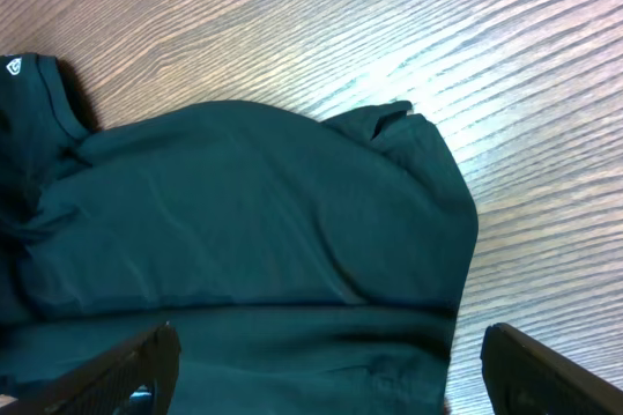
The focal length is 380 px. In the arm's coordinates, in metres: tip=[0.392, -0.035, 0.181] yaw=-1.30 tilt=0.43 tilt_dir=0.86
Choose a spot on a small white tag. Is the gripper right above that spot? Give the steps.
Small white tag: at (15, 64)
Where the gripper would land: (394, 234)
Error right in the picture ~ -0.337 m
Error up in the picture ~ 0.143 m
Picture right, in the arm's axes = (cos(yaw), sin(yaw)) = (cos(-1.30), sin(-1.30)) = (0.267, -0.964)
Picture up, in the arm's axes = (-sin(yaw), cos(yaw)) = (0.964, 0.267)
Move = error right * picture right + error up * picture up = -0.337 * (0.267, -0.964) + 0.143 * (0.964, 0.267) = (0.048, 0.363) m
Goal = tip + move = (0.392, -0.035) + (0.048, 0.363) = (0.440, 0.328) m
Length of the move = sqrt(0.048**2 + 0.363**2) = 0.366 m
Lined up (within 0.02 m)? 0.366 >= 0.02, so no
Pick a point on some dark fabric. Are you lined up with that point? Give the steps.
Dark fabric: at (234, 210)
Where the gripper would land: (394, 234)
Error right in the picture ~ -0.133 m
Error up in the picture ~ 0.014 m
Picture right, in the arm's axes = (cos(yaw), sin(yaw)) = (cos(-1.30), sin(-1.30)) = (0.267, -0.964)
Picture up, in the arm's axes = (-sin(yaw), cos(yaw)) = (0.964, 0.267)
Move = error right * picture right + error up * picture up = -0.133 * (0.267, -0.964) + 0.014 * (0.964, 0.267) = (-0.022, 0.132) m
Goal = tip + move = (0.392, -0.035) + (-0.022, 0.132) = (0.370, 0.097) m
Length of the move = sqrt((-0.022)**2 + 0.132**2) = 0.134 m
Lined up (within 0.02 m)? 0.134 >= 0.02, so no
